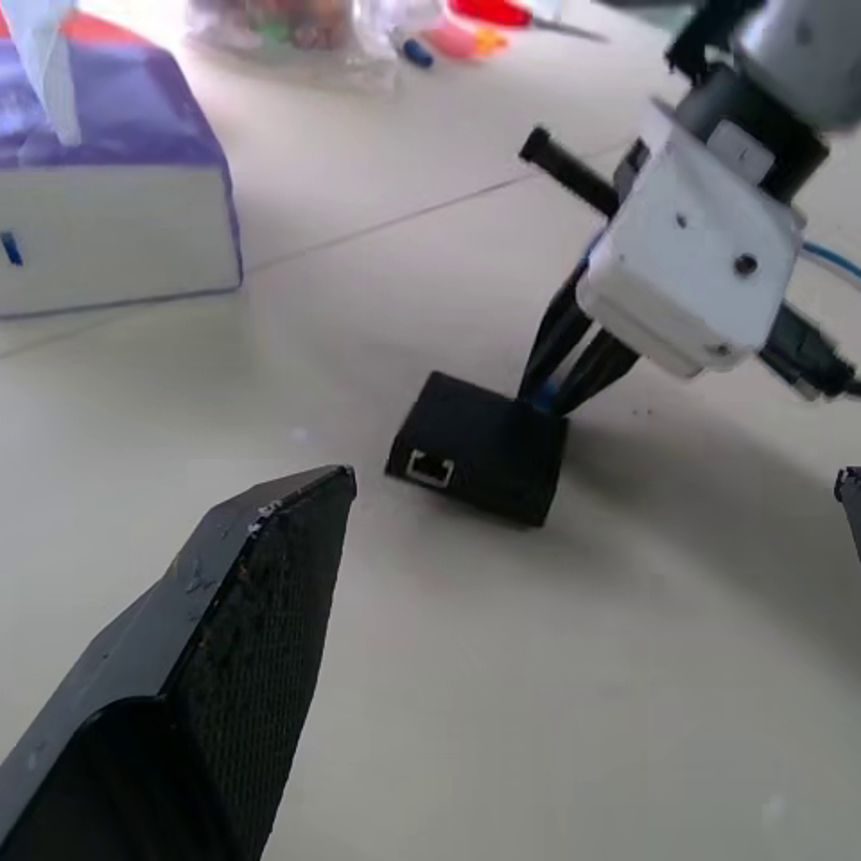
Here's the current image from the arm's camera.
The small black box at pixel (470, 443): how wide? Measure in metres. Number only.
0.053
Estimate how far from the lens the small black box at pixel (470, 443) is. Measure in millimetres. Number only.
234
